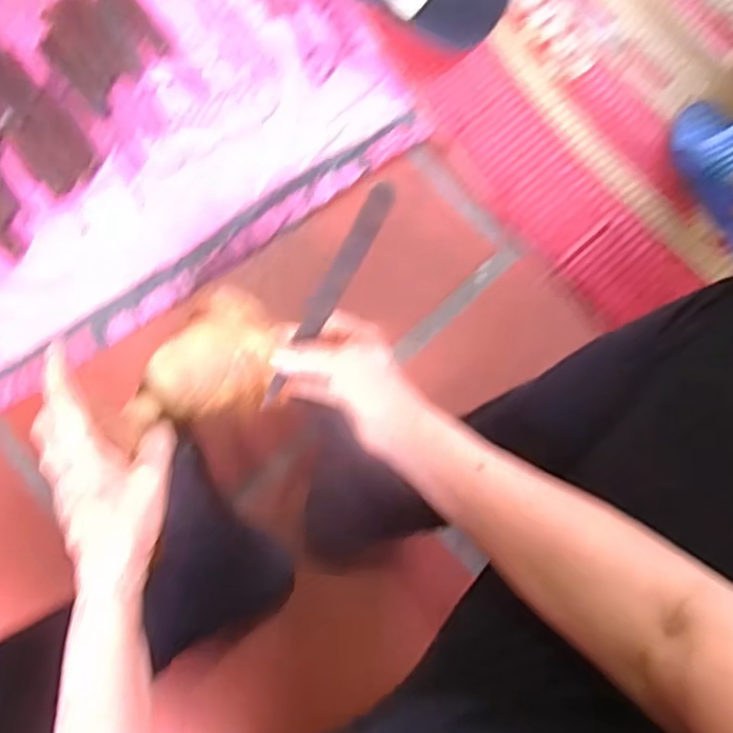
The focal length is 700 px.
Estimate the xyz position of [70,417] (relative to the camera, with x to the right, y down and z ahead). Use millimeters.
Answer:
(-198, 32, 454)

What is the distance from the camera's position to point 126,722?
40.2 centimetres

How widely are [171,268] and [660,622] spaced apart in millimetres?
521

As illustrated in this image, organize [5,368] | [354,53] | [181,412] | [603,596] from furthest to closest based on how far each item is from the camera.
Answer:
[354,53] → [5,368] → [181,412] → [603,596]

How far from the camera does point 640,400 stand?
18.67 inches

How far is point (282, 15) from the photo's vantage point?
0.747 meters

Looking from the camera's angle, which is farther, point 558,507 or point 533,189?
point 533,189

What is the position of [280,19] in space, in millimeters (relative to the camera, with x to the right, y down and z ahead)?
(-97, -391, 746)

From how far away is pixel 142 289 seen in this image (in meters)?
0.690

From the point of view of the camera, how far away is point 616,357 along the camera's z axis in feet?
1.635

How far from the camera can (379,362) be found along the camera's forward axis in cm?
51.9

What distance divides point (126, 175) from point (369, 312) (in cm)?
29.5

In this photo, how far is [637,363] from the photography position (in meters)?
0.483

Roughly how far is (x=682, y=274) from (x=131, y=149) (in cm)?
58.9

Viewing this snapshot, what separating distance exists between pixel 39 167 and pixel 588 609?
63.6 cm

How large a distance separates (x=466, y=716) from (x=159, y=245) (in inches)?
19.70

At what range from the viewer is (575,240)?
759mm

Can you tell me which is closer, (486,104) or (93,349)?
(93,349)

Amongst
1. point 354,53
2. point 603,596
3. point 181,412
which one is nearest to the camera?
point 603,596

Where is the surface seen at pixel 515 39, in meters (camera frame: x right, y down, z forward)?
(0.167, -0.374, 0.782)

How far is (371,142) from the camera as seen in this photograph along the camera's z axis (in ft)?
2.417

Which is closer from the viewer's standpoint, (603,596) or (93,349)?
(603,596)

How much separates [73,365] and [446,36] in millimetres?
534
